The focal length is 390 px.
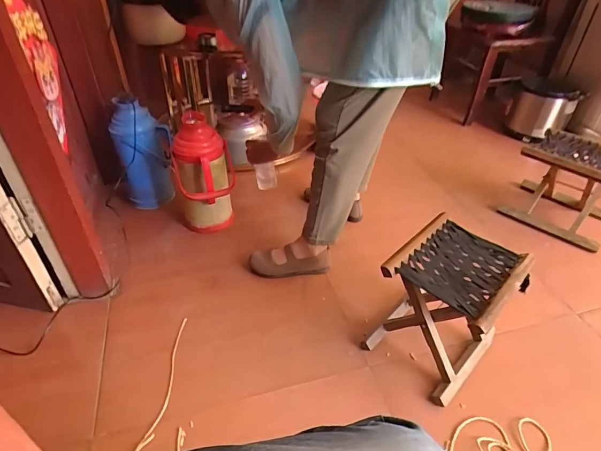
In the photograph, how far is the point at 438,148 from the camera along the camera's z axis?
1582 mm

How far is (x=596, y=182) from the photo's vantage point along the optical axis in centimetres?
119.3

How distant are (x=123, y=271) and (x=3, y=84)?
1.855 ft

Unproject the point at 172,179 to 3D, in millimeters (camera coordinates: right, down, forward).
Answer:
(-431, -155, 1312)

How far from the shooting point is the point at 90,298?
102.8 centimetres

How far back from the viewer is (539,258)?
3.893 feet

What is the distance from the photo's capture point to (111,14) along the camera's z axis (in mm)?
1169

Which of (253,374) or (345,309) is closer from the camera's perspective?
(253,374)

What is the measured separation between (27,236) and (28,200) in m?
0.09

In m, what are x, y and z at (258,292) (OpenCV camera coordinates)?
(-0.116, 0.185, 1.083)

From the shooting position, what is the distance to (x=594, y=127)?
1.72m

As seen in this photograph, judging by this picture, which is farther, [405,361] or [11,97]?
[405,361]

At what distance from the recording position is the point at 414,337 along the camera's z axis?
0.95 metres

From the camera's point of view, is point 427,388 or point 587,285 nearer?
point 427,388

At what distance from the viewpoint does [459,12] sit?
173.2 cm

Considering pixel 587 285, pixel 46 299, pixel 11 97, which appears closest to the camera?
pixel 11 97

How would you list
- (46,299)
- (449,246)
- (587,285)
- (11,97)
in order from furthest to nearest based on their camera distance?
(587,285) > (46,299) > (449,246) > (11,97)

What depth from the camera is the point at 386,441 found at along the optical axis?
1.109ft

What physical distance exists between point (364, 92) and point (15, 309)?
1.01 m

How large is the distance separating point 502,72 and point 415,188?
42.69 inches

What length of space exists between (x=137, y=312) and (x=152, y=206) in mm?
451

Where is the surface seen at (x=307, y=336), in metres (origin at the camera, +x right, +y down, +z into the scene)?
(0.018, 0.273, 0.967)

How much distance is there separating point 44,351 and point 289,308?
59.6 cm
